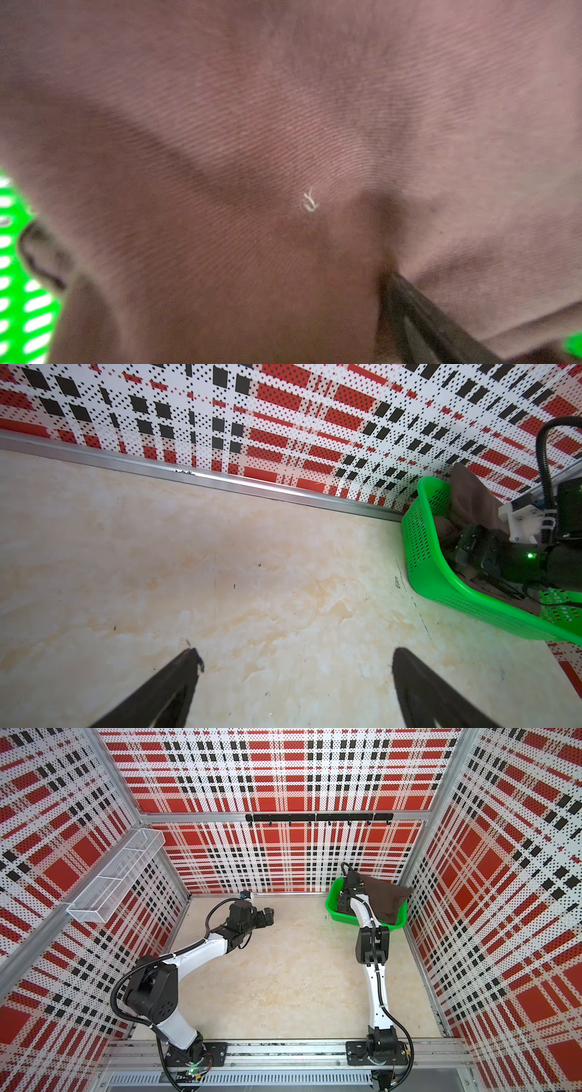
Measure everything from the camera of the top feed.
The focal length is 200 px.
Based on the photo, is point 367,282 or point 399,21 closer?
point 399,21

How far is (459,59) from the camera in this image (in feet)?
0.20

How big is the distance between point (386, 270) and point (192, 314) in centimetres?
8.9

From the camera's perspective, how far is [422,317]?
0.07 m

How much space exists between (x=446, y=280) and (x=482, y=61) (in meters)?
0.10

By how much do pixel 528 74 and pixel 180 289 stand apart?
0.420 ft

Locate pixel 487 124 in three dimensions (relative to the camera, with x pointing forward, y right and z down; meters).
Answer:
(0.074, 0.071, -0.018)

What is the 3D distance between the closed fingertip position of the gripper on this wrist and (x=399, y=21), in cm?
10.4

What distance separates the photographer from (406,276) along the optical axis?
10.5 cm

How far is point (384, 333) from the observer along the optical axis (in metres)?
0.10

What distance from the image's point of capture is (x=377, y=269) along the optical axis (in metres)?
0.10

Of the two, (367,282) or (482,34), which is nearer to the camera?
(482,34)

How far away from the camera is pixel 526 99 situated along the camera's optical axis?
0.07 metres

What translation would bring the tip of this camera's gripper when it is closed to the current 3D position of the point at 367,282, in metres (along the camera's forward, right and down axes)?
(0.005, 0.036, -0.004)

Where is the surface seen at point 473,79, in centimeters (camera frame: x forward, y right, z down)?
(6.5, 5.8, -3.0)

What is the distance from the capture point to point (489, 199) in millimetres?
91

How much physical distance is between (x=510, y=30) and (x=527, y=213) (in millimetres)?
76

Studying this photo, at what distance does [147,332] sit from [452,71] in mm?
119

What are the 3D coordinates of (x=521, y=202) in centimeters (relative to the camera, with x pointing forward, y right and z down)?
(9.0, 10.2, 0.9)

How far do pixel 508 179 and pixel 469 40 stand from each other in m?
0.06

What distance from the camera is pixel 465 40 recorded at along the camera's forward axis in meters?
0.06

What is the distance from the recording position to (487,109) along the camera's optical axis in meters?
0.07
